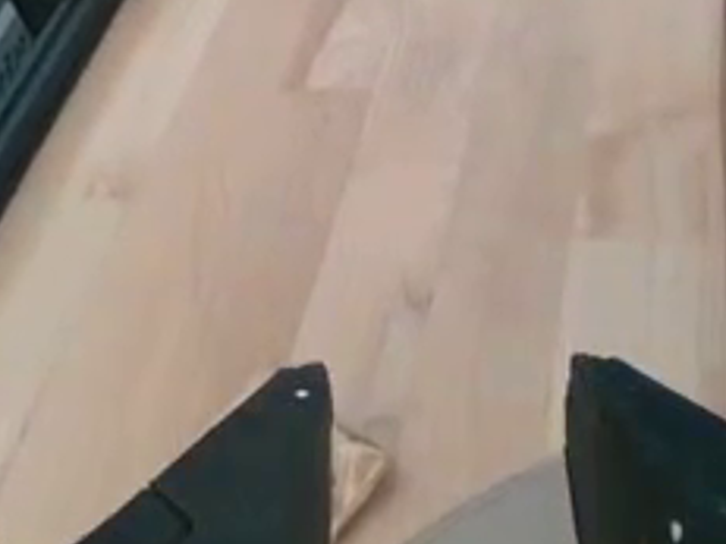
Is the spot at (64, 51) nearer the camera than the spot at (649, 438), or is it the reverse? the spot at (649, 438)
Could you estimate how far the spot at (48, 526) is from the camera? 0.352 meters
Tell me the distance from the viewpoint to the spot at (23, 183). 0.462 meters
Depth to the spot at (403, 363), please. 0.359 meters
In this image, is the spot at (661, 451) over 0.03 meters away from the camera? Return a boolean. true
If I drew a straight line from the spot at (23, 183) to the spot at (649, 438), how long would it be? 0.421 meters
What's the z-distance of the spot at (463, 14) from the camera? 0.464 meters
